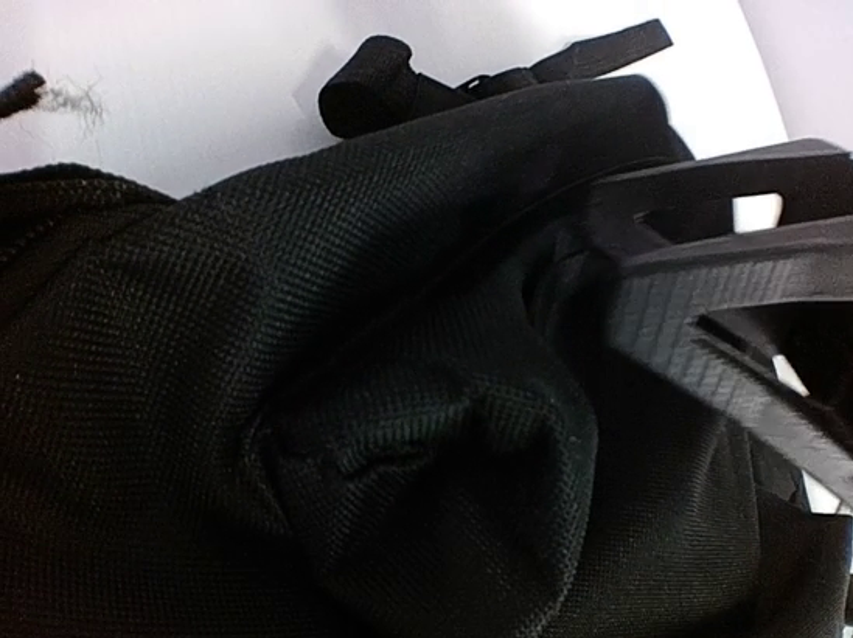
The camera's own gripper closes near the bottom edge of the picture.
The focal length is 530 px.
Which of the strap near column 375, row 93 or the bag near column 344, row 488 is nearest the gripper's fingertips?
Answer: the bag
